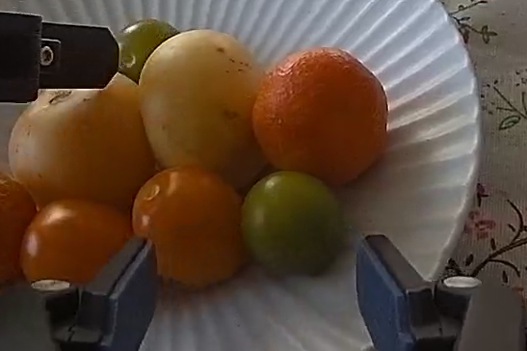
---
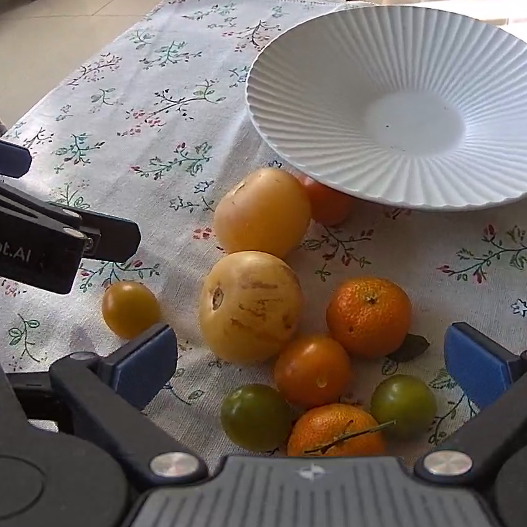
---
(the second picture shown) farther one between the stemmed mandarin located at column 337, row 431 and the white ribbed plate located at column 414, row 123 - The white ribbed plate.
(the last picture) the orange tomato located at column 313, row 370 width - 3.2 centimeters.
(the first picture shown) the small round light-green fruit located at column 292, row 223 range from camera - 17.8 centimeters.
